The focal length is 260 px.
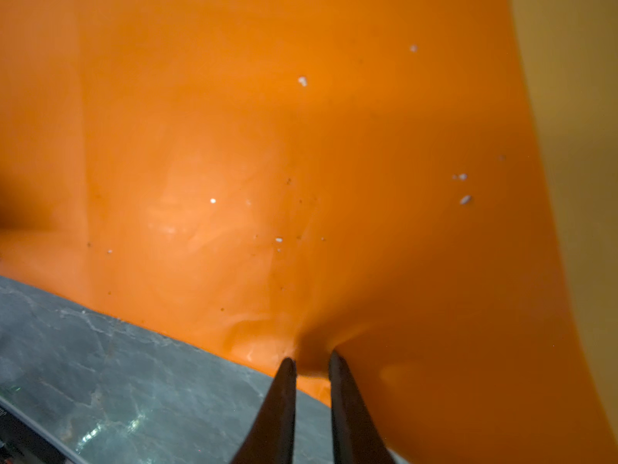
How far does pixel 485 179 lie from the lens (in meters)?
0.06

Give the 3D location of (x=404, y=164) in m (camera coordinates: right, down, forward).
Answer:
(0.025, -0.017, 0.068)

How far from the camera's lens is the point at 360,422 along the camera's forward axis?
65mm

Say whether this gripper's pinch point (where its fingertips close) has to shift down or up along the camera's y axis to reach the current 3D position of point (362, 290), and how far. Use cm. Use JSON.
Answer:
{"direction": "up", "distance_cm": 3.1}

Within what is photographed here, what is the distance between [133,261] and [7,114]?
8.1cm

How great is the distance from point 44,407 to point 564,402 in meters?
0.33

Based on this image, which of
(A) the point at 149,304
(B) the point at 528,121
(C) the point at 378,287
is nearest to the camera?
(B) the point at 528,121

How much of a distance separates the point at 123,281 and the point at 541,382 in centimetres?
15.3

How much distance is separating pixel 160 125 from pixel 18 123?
0.08m

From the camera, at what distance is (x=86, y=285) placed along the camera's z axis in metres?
0.13

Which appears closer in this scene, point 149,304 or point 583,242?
point 583,242

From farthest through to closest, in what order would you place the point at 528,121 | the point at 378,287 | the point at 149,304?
the point at 149,304 → the point at 378,287 → the point at 528,121

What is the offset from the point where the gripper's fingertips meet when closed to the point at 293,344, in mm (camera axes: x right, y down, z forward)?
(-5, -9, 1)

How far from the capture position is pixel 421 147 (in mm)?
66

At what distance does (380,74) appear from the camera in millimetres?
64

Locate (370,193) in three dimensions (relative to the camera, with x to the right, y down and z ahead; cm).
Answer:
(1.7, -1.0, 7.3)

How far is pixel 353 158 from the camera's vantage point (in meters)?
0.07

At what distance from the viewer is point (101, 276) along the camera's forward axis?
12.0cm

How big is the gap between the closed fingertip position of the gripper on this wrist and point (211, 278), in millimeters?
48

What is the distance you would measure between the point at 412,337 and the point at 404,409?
0.03 m

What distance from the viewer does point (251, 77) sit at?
0.07m

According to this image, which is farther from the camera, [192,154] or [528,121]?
[192,154]

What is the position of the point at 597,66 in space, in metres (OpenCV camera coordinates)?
(0.060, -0.032, 0.053)

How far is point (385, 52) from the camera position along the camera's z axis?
62mm

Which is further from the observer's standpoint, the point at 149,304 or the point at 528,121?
the point at 149,304

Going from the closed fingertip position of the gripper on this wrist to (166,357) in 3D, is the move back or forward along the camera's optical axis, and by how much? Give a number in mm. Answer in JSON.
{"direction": "forward", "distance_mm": 39}

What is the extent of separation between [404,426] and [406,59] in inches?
4.19
